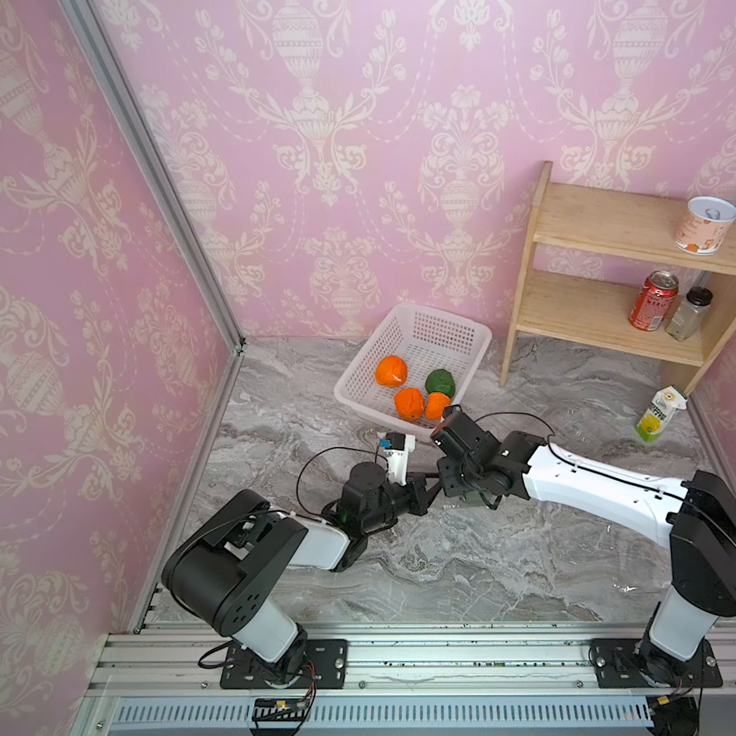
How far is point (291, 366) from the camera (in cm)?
117.6
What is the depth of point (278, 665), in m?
0.644
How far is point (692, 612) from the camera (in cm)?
54.4
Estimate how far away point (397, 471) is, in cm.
81.7
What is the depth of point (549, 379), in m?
1.145
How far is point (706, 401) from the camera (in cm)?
113.1
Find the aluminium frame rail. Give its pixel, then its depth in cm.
(408, 679), 74.5 cm
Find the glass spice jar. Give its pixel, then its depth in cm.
(684, 324), 89.8 cm
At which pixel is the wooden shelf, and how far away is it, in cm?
(654, 315), 90.4 cm
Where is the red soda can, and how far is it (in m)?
(649, 308), 0.898 m
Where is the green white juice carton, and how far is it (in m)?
(666, 403), 0.935 m
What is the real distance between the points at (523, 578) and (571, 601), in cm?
9.0
